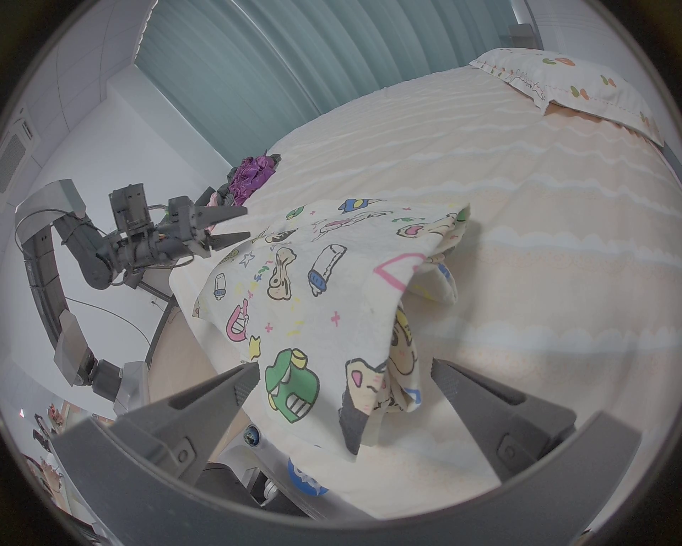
- Compare the depth of the spot at pixel (492, 316) and the spot at pixel (366, 150). Which is farther?
- The farther one is the spot at pixel (366, 150).
- Tell me the distance from the camera to the spot at pixel (181, 228).
- Depth: 18.6 centimetres.
- The spot at pixel (275, 212) or the spot at pixel (286, 290): which one is farther away from the camera?
- That would be the spot at pixel (275, 212).
- Please compute the straight-line distance between the spot at pixel (305, 181) and the spot at pixel (412, 309).
- About 36.5 centimetres.
- How long would a straight line from the spot at pixel (181, 228) to the spot at pixel (492, 316) be?
- Just about 32.7 centimetres.
